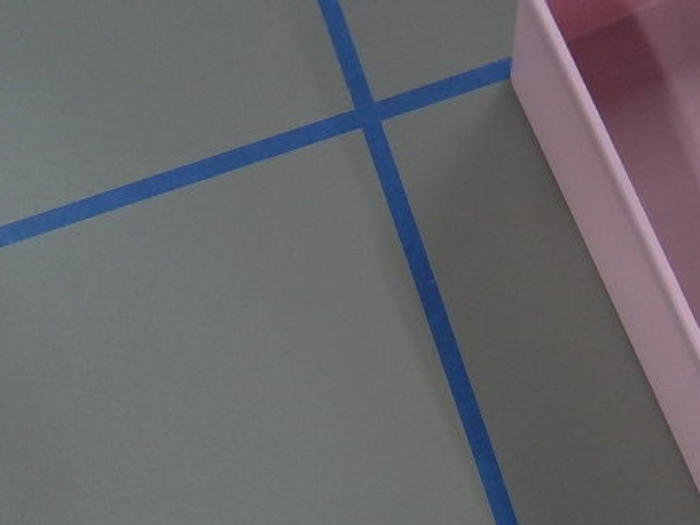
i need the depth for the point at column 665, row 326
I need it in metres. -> I'd estimate 0.279 metres.
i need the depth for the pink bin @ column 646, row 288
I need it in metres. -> I'd estimate 0.282 metres.
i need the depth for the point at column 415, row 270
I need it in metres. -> I'd estimate 0.364 metres.
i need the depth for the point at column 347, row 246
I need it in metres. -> I'd estimate 0.368 metres.
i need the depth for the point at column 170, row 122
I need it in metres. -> I'd estimate 0.384 metres.
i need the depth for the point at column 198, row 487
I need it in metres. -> I'd estimate 0.357 metres.
